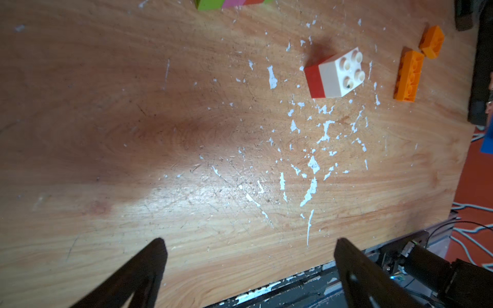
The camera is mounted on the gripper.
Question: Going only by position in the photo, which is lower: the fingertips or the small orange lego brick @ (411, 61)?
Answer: In the photo, the fingertips appear lower than the small orange lego brick @ (411, 61).

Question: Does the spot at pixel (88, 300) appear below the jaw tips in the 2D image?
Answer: Yes.

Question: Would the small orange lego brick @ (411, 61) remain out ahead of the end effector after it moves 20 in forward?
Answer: No

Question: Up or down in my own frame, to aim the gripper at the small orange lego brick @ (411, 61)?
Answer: You'd move up.

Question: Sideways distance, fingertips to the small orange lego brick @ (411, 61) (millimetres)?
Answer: Just about 229 mm to the right.

